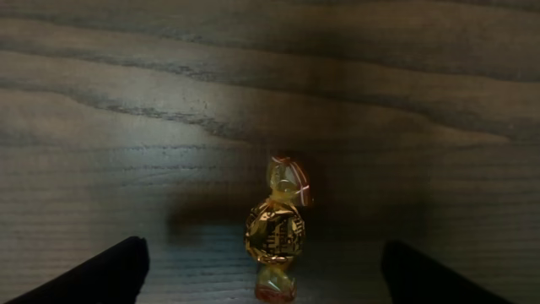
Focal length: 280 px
Operator: How far back from the lens is the point at (175, 274)?
(A) 0.55 metres
(B) 0.11 metres
(C) 0.25 metres
Robot: B
Operator: Tell me the distance from the viewpoint to the point at (240, 13).
(A) 0.10 metres
(B) 0.17 metres
Robot: A
Operator: What's the range from the camera to the point at (462, 261)?
(A) 0.12 metres
(B) 0.06 metres
(C) 0.41 metres
(D) 0.22 metres
Robot: A
Operator: Taking 0.049 metres as the threshold, is the gold candy at pixel (277, 228) beyond it from the camera?
(A) Yes
(B) No
Robot: A
Operator: How much distance lies between the gold candy at pixel (277, 228) and the point at (340, 166), point to point?
(A) 0.06 metres
(B) 0.03 metres
Robot: B
Operator: I want to know how far the point at (225, 110) is from the camera.
(A) 0.03 metres
(B) 0.06 metres
(C) 0.11 metres
Robot: C
Operator: The point at (340, 166): less than 0.2 metres from camera?
(A) No
(B) Yes
Robot: B
Operator: how far is the point at (484, 29) from the point at (225, 110) in real life
(A) 0.10 metres
(B) 0.15 metres
(C) 0.33 metres
(D) 0.22 metres
Robot: A
